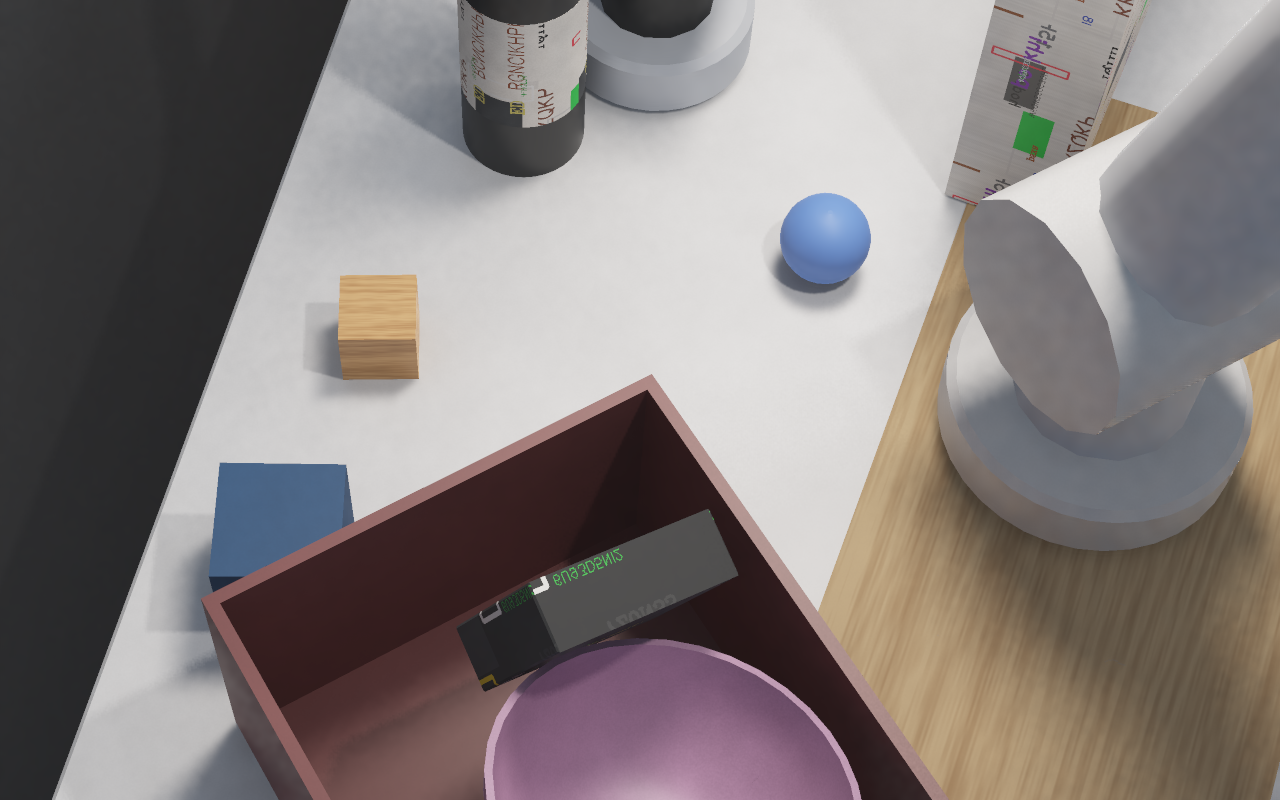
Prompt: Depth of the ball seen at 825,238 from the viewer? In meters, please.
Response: 1.077 meters.

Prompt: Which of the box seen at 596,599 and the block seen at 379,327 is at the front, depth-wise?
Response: The box.

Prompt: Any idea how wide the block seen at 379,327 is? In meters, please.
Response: 0.036 meters.

